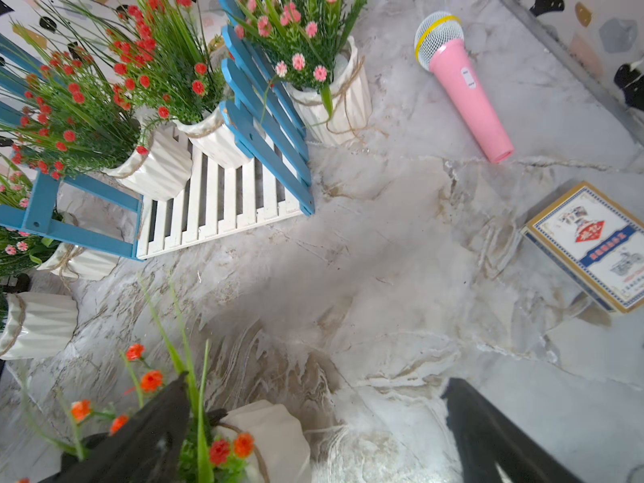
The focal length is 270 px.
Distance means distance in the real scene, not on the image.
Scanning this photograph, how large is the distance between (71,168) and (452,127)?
1.378 feet

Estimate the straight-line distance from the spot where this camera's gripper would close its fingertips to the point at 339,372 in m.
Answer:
0.197

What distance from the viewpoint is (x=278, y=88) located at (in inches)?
11.87

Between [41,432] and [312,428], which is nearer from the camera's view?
[312,428]

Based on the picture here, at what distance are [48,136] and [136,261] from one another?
200 mm

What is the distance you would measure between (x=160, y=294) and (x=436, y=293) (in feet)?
1.199

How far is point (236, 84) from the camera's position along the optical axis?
0.210 meters

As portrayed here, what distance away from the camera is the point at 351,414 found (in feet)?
0.863

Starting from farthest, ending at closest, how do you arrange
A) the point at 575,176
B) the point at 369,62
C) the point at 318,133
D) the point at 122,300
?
the point at 122,300
the point at 369,62
the point at 318,133
the point at 575,176

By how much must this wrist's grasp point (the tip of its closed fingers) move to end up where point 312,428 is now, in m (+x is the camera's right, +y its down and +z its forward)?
(-0.009, 0.124, 0.176)

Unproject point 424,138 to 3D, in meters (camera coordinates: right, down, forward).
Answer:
(0.118, -0.111, 0.313)

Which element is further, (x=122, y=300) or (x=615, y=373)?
(x=122, y=300)

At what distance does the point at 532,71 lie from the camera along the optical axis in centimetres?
29.1

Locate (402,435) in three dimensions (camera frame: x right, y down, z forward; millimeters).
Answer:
(72, 162, 245)

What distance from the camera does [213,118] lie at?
30.2 cm

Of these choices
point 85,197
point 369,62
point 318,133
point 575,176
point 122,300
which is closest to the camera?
point 575,176

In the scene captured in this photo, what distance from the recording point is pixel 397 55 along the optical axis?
35.8 cm

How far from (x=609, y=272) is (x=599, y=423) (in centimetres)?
10.5

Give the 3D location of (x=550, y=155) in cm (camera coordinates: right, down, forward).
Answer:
(22.1, -7.8, 26.4)

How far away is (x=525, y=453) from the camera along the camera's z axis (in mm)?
64

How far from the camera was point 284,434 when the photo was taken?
219mm

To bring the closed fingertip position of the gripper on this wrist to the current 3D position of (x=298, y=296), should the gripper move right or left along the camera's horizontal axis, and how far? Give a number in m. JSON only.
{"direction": "left", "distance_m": 0.027}

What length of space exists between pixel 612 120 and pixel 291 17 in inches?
11.92

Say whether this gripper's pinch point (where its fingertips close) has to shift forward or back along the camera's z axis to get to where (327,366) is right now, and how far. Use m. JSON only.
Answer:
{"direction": "forward", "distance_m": 0.187}

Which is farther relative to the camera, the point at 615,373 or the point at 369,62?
the point at 369,62

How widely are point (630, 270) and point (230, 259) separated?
1.276 feet

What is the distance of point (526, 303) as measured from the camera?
9.44 inches
